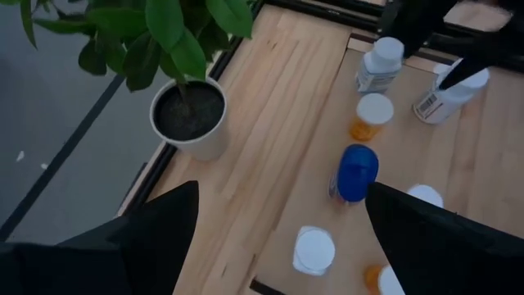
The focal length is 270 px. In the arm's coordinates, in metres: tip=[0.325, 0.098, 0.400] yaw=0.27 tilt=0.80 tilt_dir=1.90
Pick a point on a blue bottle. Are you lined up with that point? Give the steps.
Blue bottle: pixel (357, 170)
Where the gripper would land, going straight down: (284, 252)
Gap right in the picture ≈ 0.081 m
Gap up in the picture ≈ 0.074 m
Picture right, in the arm's axes = (cos(yaw), sin(yaw)) = (cos(0.27), sin(0.27)) = (0.964, 0.267)
Picture up, in the arm's axes = (-sin(yaw), cos(yaw)) = (-0.267, 0.964)
Move = gap right × picture right + gap up × picture up = 0.081 × (0.964, 0.267) + 0.074 × (-0.267, 0.964) = (0.058, 0.093) m
New position = tip + move = (0.325, 0.098) + (0.058, 0.093) = (0.383, 0.191) m
Distance to move = √(0.058² + 0.093²) = 0.110 m
Lined up (within 0.02 m)? 0.110 ≥ 0.02, so no
